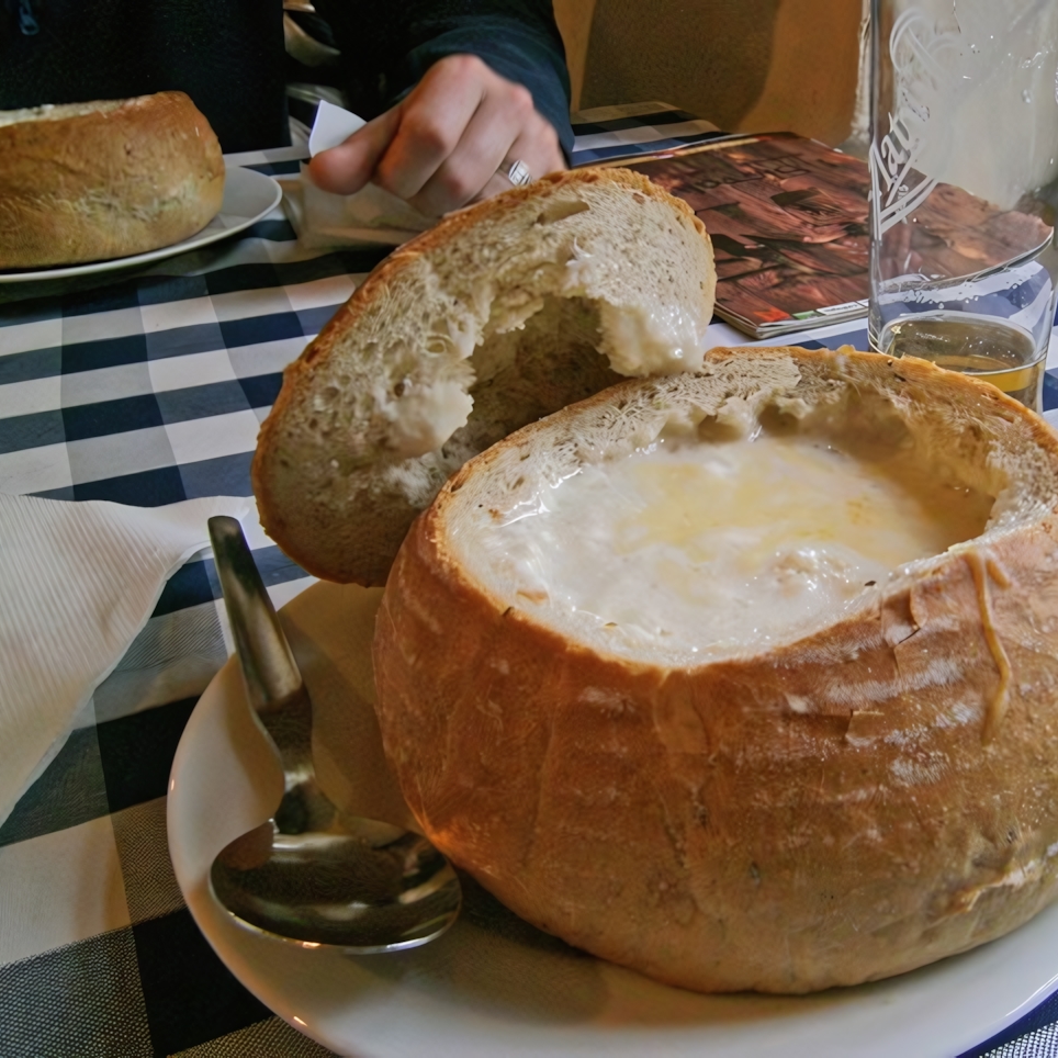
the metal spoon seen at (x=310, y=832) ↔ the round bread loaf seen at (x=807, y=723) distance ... 12.4 cm.
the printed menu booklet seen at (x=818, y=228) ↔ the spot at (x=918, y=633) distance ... 48.6 cm.
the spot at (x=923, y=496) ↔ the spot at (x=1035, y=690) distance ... 9.2 cm.
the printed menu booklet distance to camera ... 77.2 cm.
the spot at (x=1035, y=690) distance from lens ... 32.9 cm.
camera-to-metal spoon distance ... 33.9 cm.
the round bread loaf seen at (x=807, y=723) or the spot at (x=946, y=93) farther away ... The spot at (x=946, y=93).
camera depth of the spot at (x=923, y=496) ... 40.6 cm.
